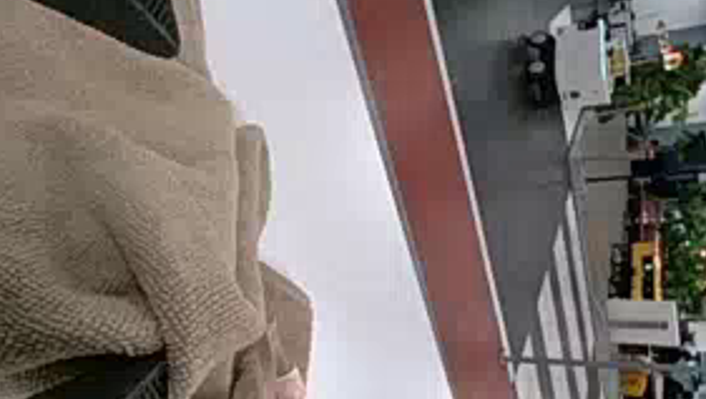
> Please report the distance between the lens and the spot at x=300, y=397. I need it in mm. Tell me briefly.
Relative to the camera, the spot at x=300, y=397 sits at a depth of 387 millimeters.
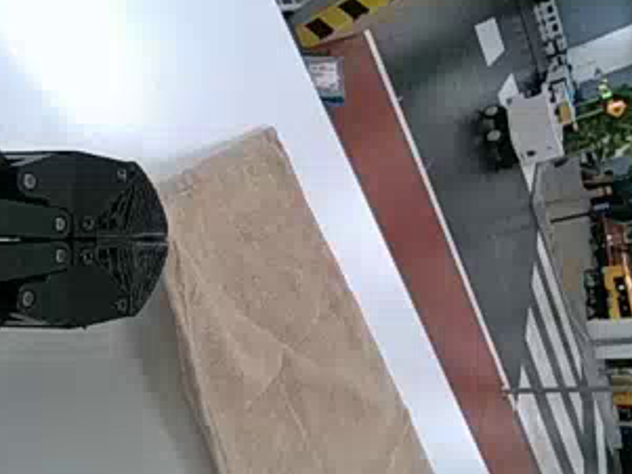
> Please report the distance between the lens and the spot at x=282, y=82. I need it in mm. Tell me briefly.
Relative to the camera, the spot at x=282, y=82 sits at a depth of 516 millimeters.
